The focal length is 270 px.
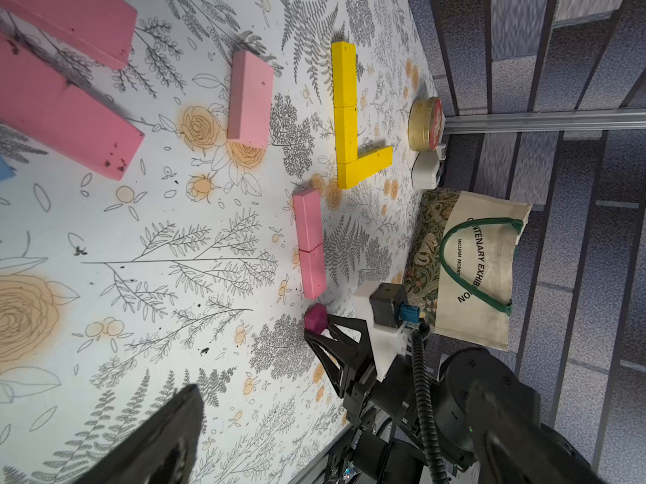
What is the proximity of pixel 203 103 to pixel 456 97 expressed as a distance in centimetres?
72.6

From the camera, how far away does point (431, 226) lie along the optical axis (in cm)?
64.9

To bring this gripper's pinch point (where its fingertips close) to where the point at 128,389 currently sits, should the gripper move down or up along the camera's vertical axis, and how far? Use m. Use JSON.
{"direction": "down", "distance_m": 0.041}

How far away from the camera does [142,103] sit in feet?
0.538

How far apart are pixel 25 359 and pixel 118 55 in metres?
0.151

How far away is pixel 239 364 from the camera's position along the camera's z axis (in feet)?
0.864

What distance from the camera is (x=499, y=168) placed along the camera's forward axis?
2.432ft

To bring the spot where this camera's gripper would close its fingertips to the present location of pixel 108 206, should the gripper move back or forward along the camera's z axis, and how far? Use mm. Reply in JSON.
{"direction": "forward", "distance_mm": 64}

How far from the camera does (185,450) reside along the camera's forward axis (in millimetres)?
92

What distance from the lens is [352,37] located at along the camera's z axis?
1.070 ft

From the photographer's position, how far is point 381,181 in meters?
0.467

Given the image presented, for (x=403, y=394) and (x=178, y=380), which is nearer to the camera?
(x=178, y=380)

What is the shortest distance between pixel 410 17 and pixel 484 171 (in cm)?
46.9

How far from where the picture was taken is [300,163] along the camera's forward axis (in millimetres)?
288

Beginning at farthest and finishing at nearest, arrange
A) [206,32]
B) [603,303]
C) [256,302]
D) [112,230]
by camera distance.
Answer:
[603,303] → [256,302] → [206,32] → [112,230]

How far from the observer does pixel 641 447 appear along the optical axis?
0.540 meters

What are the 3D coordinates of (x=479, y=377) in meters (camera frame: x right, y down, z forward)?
(0.127, 0.104, 0.219)

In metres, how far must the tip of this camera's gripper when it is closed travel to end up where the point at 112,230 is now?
0.153

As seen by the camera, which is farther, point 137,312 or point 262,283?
point 262,283

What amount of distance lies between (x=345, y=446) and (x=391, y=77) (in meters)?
0.612

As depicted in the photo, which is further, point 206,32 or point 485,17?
point 485,17

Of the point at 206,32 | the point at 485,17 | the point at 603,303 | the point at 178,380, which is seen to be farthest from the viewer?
the point at 603,303

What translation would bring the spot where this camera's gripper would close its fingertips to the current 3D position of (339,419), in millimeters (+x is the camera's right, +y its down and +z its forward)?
(26, 244, 387)

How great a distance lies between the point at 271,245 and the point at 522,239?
27.79 inches

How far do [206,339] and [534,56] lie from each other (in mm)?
738

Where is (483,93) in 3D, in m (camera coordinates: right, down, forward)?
(0.404, -0.350, 0.670)

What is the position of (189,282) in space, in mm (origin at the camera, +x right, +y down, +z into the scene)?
(-99, 28, 207)
